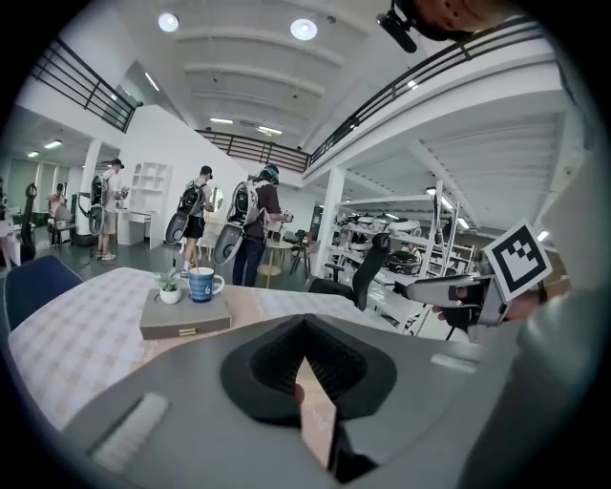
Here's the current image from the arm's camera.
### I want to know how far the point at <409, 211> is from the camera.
6.0 ft

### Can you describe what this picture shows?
A wide fisheye view from a gripper shows a table with a checked cloth, a box holding a blue mug and a small potted plant, and people wearing backpacks standing in a large white workshop-like room.

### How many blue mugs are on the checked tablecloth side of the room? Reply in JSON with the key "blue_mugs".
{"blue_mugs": 1}

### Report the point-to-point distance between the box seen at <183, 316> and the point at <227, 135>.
18.4 ft

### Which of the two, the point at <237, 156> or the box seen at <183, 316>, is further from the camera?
the point at <237, 156>

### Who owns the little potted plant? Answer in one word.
Unknown

